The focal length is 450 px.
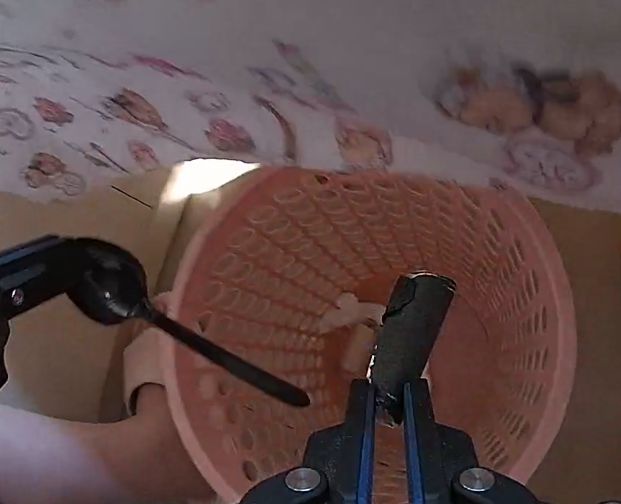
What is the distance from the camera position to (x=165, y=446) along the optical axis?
1.289 feet

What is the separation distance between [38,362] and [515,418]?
0.45 m

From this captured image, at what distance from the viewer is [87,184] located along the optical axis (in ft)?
1.02

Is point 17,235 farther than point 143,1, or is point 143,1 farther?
point 17,235

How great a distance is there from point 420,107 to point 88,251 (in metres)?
0.13

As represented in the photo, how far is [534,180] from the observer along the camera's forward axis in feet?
0.31

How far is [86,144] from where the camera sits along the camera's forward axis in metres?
0.26

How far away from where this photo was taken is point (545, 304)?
0.689 ft

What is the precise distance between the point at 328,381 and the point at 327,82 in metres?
0.38

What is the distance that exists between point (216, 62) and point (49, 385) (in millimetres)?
464

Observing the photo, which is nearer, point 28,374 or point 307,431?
point 307,431

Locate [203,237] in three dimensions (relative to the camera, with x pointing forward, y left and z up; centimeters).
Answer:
(28.0, 6.9, 0.9)

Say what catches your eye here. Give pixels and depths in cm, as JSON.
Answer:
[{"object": "black plastic spoon", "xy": [120, 289], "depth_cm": 15.8}, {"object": "dark crumpled wrapper", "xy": [414, 329], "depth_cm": 12.7}, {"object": "pink basket", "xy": [541, 296], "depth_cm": 21.4}]

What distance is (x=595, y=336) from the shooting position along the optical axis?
0.35m

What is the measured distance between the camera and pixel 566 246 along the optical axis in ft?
1.25

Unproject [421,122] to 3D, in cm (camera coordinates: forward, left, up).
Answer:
(8.8, -2.2, 2.7)

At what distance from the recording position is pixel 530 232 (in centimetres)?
20.6

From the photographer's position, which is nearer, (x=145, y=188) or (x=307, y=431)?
(x=307, y=431)
